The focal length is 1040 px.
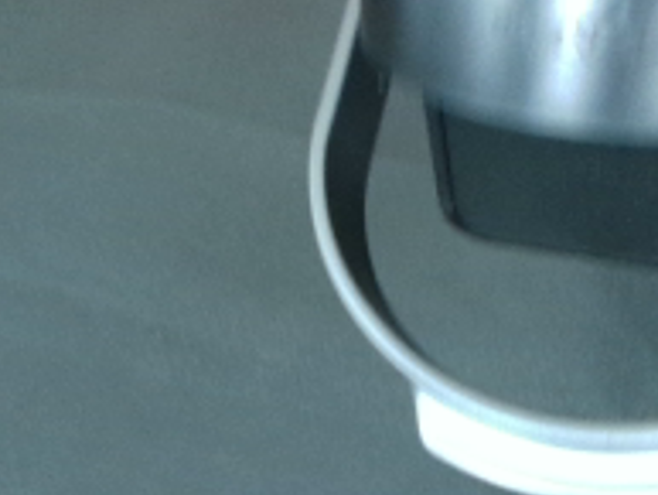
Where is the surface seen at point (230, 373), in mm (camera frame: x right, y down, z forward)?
(-45, 57, 474)

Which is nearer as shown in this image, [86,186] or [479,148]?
[479,148]

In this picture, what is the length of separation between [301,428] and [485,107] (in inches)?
11.69

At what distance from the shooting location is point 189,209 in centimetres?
52.6

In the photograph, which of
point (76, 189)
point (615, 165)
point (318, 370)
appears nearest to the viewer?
point (615, 165)

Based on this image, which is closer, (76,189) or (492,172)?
(492,172)

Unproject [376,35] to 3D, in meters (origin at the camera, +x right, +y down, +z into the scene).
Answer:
(0.009, -0.040, 0.198)

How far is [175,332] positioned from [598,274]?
0.195 m

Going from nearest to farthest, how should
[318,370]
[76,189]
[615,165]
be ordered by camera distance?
[615,165] < [318,370] < [76,189]

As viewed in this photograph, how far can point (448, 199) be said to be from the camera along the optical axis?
35.7 cm

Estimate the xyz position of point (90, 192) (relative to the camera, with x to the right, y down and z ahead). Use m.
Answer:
(-0.124, -0.028, 0.541)

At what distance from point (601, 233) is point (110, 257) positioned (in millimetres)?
260

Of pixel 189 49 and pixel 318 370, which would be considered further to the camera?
pixel 189 49

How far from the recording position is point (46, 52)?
2.023 ft

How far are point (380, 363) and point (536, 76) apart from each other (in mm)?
307

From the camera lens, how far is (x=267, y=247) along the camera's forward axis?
51.1cm

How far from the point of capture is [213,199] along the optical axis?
1.735 feet

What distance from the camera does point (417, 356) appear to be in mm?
206

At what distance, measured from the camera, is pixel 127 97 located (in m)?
0.579

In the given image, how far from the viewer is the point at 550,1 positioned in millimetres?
164

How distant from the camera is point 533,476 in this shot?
20.5 centimetres

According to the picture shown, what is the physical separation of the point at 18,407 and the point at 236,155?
0.550 feet

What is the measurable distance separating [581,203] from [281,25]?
0.990 feet
